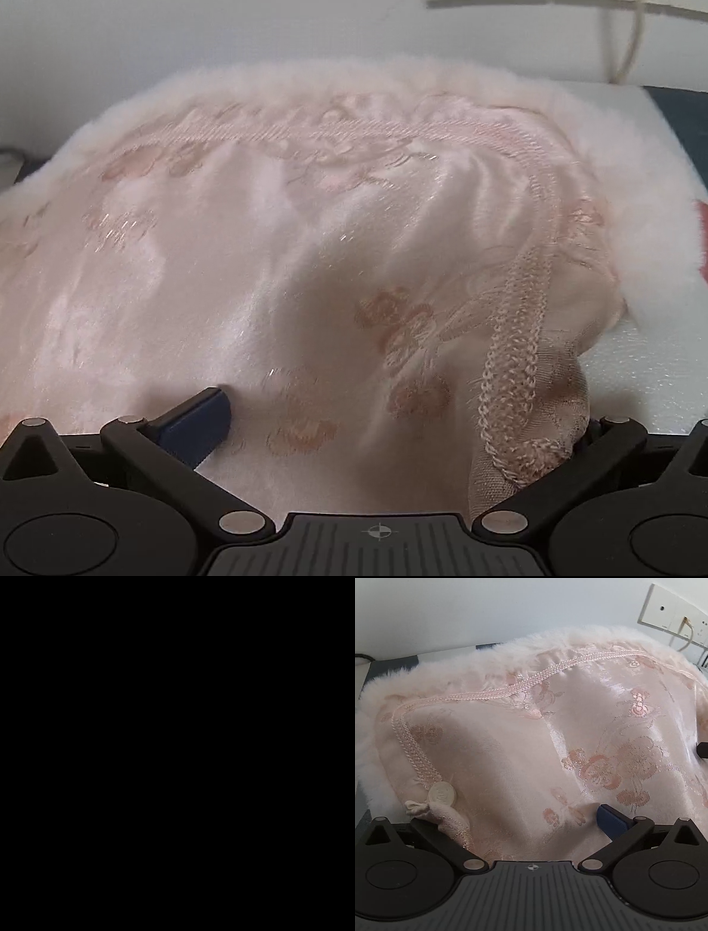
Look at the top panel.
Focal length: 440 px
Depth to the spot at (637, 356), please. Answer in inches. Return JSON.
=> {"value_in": 6.2}
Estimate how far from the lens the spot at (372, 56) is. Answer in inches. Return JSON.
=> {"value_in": 11.8}
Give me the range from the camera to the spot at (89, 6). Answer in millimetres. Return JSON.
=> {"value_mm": 269}
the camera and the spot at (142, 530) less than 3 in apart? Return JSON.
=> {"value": true}
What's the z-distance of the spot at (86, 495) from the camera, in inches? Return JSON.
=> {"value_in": 2.2}
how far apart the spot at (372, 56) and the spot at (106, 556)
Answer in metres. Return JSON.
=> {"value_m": 0.329}
